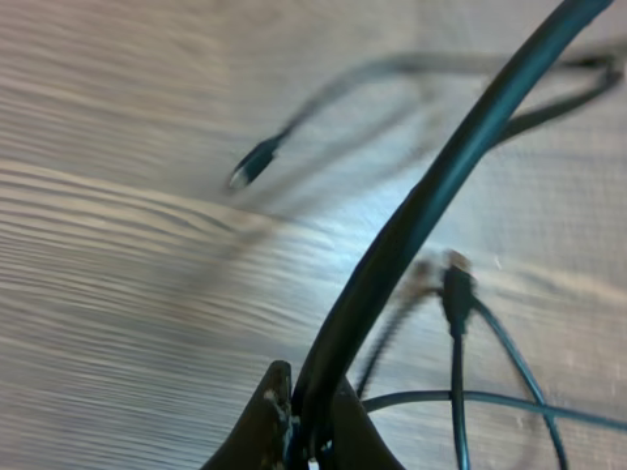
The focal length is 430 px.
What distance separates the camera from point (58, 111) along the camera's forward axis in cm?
23.5

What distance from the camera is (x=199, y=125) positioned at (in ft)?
0.791

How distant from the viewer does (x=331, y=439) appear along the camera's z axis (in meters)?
0.062

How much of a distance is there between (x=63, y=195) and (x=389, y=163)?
185 mm

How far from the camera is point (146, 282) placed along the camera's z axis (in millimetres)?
235

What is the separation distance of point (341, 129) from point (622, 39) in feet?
0.622

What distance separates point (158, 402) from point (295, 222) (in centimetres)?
12.5

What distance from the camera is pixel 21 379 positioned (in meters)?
0.227

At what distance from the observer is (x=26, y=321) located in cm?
22.9

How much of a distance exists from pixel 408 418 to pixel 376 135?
0.165 meters

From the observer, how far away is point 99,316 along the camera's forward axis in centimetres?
23.2

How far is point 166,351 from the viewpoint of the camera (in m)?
0.234

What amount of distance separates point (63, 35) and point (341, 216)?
187mm

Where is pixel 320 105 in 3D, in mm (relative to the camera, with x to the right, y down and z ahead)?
(4, -76, 247)

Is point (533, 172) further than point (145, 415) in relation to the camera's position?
Yes

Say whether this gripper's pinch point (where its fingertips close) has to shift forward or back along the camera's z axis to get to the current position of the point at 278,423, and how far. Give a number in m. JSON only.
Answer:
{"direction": "back", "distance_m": 0.029}

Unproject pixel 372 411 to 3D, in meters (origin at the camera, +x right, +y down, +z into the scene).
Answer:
(0.034, 0.101, 0.241)

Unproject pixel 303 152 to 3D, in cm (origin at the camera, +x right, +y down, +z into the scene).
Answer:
(-0.6, -4.8, 24.5)

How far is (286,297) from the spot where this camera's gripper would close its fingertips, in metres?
0.146

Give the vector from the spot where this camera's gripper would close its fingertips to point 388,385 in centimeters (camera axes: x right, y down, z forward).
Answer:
(4.4, 5.3, 14.7)

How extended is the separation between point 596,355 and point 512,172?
0.121m

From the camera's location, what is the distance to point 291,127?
0.804 feet

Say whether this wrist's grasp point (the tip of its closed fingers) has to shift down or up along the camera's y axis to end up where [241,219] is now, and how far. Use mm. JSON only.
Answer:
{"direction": "up", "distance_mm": 42}

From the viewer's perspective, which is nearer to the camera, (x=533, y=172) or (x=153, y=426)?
(x=153, y=426)
